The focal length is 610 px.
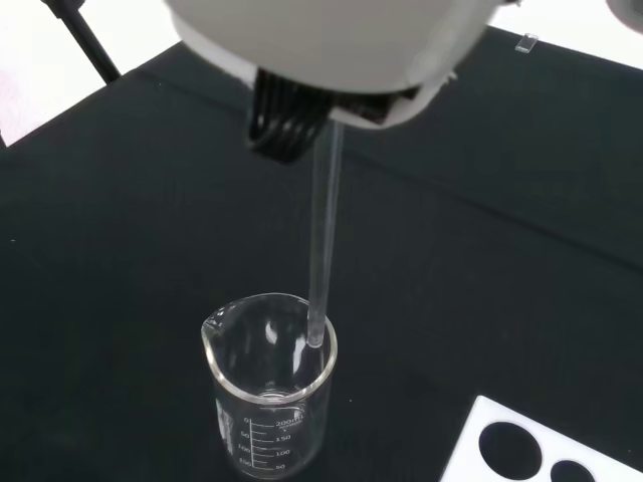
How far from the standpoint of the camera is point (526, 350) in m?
0.442

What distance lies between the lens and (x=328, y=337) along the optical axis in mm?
324

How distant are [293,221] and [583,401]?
10.21 inches

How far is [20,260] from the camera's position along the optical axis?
0.478 m

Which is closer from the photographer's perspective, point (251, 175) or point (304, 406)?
point (304, 406)

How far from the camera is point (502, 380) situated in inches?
16.71

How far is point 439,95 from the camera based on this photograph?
0.675 metres

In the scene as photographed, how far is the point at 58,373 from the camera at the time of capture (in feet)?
1.351

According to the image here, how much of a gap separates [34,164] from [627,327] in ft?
1.689

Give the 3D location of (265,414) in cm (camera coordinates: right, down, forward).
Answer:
(-2.9, 8.6, 30.7)

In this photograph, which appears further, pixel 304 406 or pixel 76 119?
pixel 76 119

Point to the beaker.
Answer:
(268, 392)

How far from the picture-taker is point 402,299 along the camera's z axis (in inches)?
18.51

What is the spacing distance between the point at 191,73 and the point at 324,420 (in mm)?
458

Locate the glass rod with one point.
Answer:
(322, 247)

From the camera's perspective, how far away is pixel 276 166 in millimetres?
576

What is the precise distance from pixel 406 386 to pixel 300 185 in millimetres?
220

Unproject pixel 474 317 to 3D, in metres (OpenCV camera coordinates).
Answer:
(0.113, 0.057, 0.461)

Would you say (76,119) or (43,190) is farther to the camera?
(76,119)
